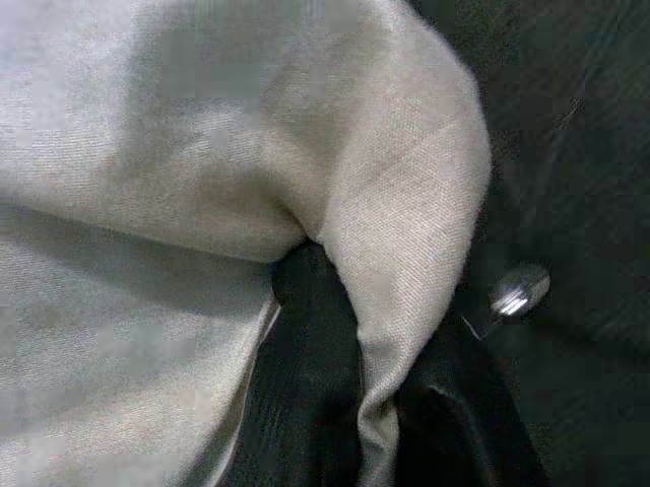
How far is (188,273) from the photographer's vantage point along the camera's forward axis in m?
0.082

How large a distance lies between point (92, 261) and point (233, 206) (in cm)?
3.1

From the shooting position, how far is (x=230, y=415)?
3.11 inches

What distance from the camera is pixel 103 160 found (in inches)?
2.49

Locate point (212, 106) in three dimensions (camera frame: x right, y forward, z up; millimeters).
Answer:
(-18, 66, 21)

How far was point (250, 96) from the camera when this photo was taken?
6.6cm

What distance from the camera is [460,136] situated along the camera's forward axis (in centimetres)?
6.2

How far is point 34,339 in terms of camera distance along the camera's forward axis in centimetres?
7.7

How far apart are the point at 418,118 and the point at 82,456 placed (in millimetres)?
84

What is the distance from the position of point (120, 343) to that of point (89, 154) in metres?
0.038

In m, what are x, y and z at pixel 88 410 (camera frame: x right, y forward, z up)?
(-0.044, 0.077, -0.032)

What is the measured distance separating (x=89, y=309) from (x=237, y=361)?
0.098 ft

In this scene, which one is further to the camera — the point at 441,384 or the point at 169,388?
the point at 169,388

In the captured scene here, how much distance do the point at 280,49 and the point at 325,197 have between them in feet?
0.079

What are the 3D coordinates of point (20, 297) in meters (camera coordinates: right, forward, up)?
(-0.056, 0.076, -0.011)

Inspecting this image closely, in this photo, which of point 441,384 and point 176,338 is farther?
point 176,338

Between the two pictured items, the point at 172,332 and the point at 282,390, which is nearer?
the point at 282,390

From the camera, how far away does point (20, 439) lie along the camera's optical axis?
0.255 feet

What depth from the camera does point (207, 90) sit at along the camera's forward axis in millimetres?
65

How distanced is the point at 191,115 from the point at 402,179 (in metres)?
0.035

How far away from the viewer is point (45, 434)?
0.252 ft
